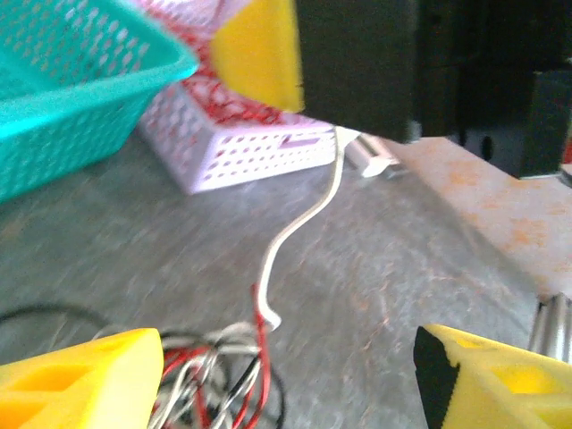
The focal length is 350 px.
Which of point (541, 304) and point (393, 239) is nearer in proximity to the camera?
point (393, 239)

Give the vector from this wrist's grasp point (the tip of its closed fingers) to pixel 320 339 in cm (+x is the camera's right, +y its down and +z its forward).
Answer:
(3.0, 6.6, 19.2)

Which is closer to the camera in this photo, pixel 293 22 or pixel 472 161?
pixel 293 22

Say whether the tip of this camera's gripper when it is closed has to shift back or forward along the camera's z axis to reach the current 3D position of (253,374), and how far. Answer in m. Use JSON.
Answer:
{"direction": "forward", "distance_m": 0.136}

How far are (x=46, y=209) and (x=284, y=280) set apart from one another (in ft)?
0.625

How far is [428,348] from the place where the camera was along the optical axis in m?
0.084

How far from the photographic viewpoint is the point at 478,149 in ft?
0.320

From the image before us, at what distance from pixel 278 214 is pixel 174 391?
0.202 meters

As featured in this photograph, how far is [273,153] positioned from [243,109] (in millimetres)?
147

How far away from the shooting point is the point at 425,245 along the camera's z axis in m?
0.464

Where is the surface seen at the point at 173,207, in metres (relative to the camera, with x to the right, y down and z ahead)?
(-0.093, -0.007, 0.304)

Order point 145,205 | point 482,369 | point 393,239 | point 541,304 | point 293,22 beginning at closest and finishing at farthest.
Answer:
point 482,369 → point 293,22 → point 145,205 → point 393,239 → point 541,304

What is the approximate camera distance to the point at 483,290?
1.496ft

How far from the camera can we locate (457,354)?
0.072 metres

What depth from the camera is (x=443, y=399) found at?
0.252ft

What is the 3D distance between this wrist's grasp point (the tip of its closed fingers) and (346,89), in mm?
70

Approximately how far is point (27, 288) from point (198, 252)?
0.379ft

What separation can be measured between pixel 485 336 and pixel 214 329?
317 mm

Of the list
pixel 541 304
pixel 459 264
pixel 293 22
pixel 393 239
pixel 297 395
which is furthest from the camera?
pixel 541 304

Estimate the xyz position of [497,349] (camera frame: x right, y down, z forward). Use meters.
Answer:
(0.046, 0.028, 0.073)

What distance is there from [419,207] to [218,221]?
0.339 m

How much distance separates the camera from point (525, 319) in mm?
458

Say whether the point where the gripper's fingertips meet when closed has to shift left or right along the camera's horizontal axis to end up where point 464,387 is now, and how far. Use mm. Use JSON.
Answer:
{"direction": "right", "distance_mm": 34}

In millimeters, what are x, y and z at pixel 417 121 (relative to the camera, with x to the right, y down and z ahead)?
(38, -26, 98)

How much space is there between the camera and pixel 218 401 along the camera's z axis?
0.217m

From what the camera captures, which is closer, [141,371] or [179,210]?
[141,371]

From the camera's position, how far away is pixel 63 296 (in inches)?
8.50
